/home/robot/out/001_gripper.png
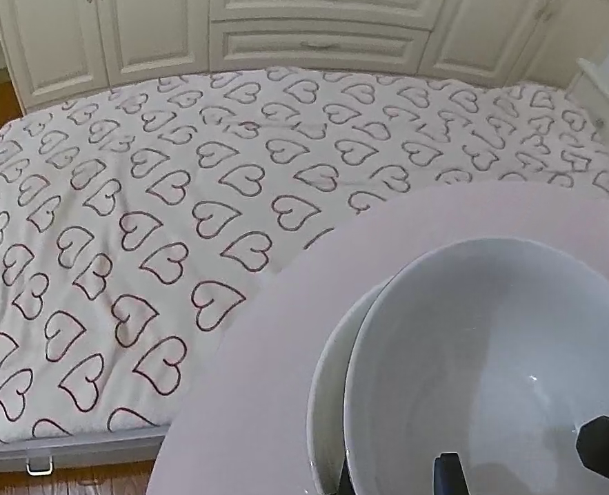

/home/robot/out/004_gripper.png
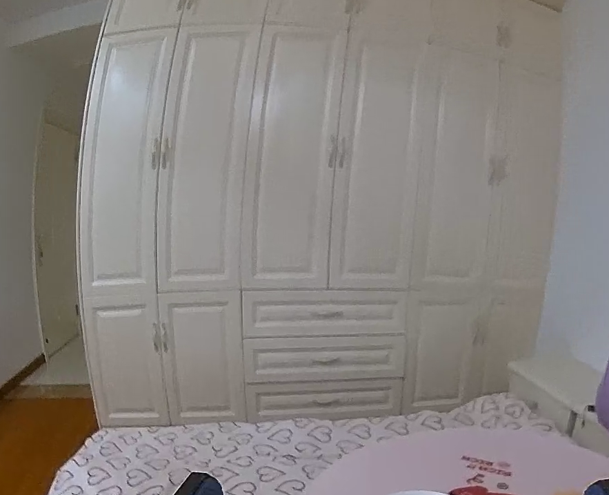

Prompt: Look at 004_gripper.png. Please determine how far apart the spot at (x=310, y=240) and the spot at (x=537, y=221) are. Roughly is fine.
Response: They're about 1216 millimetres apart.

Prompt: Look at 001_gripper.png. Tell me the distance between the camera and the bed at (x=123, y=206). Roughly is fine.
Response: Somewhere near 909 millimetres.

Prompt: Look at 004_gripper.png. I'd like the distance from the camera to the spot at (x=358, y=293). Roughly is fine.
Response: Estimated at 2149 millimetres.

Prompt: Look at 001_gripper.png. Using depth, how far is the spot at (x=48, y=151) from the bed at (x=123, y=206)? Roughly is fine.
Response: ~396 millimetres

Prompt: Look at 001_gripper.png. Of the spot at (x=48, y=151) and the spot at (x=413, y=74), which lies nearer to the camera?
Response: The closer one is the spot at (x=48, y=151).

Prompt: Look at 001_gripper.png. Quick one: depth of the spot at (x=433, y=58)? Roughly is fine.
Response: It's roughly 1558 millimetres from the lens.

